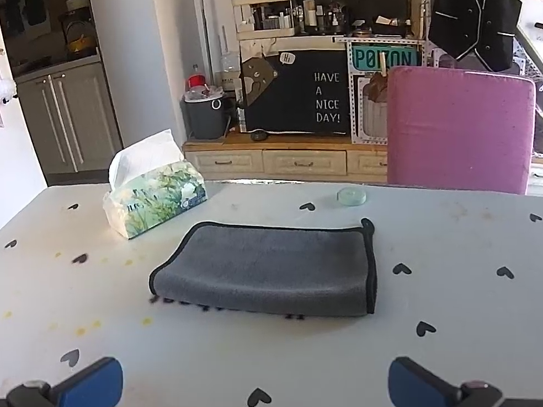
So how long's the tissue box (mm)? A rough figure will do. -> 182 mm
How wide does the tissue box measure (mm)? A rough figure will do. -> 90 mm
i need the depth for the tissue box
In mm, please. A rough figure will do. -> 683 mm
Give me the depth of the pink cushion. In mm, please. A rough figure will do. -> 1687 mm
